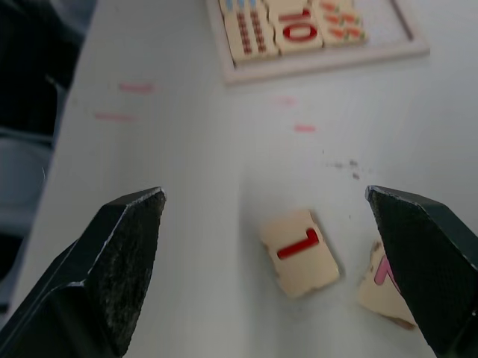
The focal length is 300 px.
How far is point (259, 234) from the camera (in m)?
0.14
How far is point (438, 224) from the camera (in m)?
0.07
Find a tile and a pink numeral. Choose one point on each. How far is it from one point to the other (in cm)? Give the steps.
Tile: pixel (293, 239), depth: about 14.0 cm
Pink numeral: pixel (379, 283), depth: about 13.5 cm
Difference across the image: about 4.4 cm
Depth difference = 14.0 - 13.5 = 0.5 cm
Straight-line distance = sqrt(difference across the image^2 + depth difference^2) = sqrt(4.4^2 + 0.5^2) = 4.4 cm
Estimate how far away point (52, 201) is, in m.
0.15
